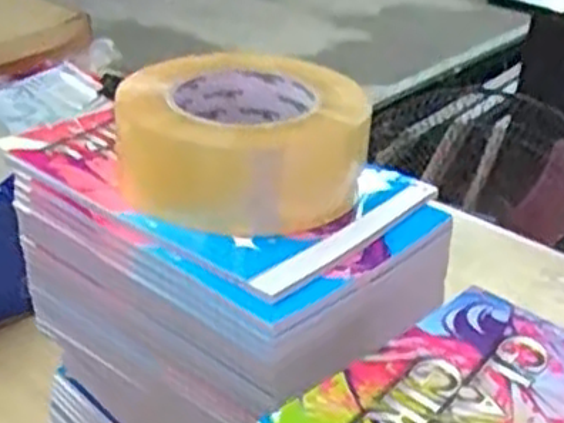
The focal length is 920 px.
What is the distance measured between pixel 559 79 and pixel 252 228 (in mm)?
2021

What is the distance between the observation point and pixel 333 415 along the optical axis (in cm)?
34.8

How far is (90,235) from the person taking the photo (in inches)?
18.60

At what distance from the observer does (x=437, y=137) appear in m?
2.783

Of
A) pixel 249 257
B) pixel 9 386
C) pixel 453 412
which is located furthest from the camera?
pixel 9 386

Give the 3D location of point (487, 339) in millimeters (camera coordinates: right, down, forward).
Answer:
(90, 56, 402)

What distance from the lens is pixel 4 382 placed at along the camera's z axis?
2.232ft

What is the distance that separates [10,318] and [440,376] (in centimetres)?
47.9

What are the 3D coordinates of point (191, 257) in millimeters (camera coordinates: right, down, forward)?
(-44, 22, 448)

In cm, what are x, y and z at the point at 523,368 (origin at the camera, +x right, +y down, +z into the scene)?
(10.1, 6.6, 38.4)

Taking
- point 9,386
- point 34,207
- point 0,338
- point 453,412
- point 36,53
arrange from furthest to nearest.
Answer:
1. point 36,53
2. point 0,338
3. point 9,386
4. point 34,207
5. point 453,412

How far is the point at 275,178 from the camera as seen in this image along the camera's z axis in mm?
450

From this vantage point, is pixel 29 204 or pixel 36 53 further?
pixel 36 53

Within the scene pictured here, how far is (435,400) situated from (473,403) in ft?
0.050

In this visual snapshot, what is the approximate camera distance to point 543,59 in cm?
235.7

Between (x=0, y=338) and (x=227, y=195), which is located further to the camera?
(x=0, y=338)

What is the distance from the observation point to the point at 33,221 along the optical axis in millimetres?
509

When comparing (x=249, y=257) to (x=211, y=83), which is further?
(x=211, y=83)

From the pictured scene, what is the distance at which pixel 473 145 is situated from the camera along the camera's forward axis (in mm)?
2784

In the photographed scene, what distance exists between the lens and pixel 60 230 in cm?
49.1

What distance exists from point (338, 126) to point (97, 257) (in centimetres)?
14.2

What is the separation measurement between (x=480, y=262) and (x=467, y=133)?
1904mm

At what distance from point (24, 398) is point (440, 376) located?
0.383 meters
